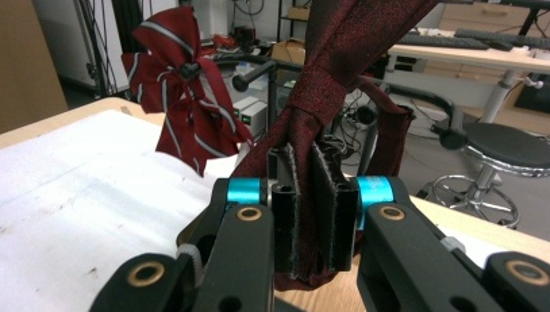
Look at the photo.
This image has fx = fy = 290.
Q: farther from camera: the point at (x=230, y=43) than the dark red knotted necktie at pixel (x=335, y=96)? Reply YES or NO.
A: YES
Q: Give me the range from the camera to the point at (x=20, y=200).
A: 0.35 m
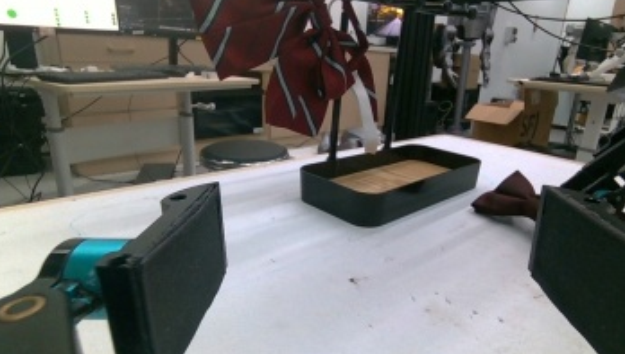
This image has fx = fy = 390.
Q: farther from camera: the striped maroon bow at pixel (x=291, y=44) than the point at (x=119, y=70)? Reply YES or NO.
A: NO
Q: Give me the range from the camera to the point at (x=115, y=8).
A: 1.60 m
